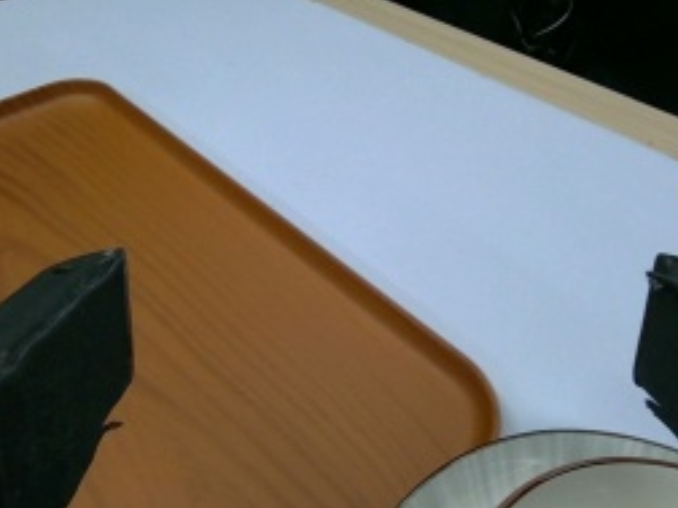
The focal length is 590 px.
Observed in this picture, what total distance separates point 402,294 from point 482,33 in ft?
4.635

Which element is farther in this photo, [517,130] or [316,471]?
[517,130]

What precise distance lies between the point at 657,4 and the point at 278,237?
4.950 feet

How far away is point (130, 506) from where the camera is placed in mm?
217

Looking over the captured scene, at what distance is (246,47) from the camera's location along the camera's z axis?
0.486 metres

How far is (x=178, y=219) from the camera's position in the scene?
12.94 inches

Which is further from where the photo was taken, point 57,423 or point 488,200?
point 488,200

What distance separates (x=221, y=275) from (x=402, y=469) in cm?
13.1

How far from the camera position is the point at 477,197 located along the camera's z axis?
13.92 inches

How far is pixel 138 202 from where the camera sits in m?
0.338

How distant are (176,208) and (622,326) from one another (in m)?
0.244

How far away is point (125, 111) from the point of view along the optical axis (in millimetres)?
398

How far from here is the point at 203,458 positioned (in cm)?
23.1

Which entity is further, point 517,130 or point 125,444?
point 517,130

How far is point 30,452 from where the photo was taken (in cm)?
6.3

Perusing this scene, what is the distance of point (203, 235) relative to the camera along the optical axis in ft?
1.049

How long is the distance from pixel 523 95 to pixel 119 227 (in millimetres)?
305

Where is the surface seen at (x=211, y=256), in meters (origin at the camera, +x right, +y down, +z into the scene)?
(-0.068, 0.001, 0.309)

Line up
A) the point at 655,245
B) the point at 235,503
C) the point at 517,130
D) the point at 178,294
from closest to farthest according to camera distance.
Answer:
1. the point at 235,503
2. the point at 178,294
3. the point at 655,245
4. the point at 517,130

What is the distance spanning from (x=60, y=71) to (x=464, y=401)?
0.398m

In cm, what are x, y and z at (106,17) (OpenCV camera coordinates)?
(-21.4, -21.8, 52.3)

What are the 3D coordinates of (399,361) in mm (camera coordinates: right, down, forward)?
(27, 48, 266)

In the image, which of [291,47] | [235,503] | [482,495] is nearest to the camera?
[482,495]
